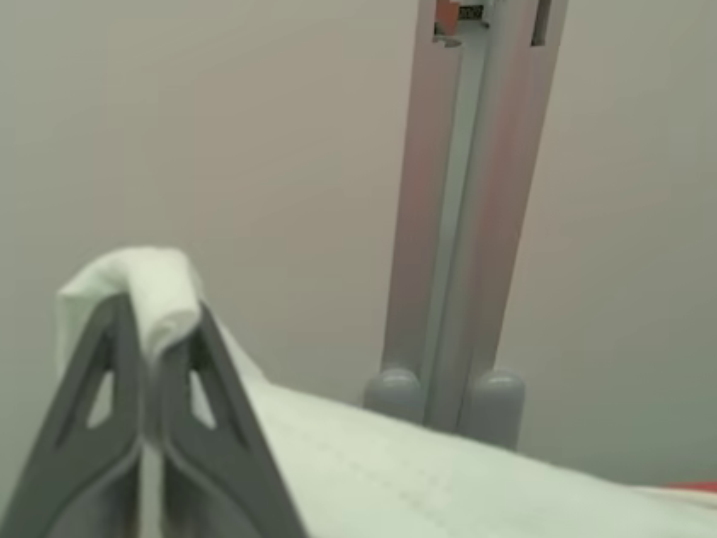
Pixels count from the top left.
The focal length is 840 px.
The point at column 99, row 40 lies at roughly 45.3 cm from the camera.
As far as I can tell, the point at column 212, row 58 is 47.7 cm from the camera.
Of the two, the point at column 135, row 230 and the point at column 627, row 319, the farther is the point at column 627, row 319.
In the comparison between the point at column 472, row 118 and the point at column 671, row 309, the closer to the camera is the point at column 472, row 118.
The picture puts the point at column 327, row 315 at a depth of 57.9 cm.
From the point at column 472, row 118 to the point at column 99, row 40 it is 23.1 cm.
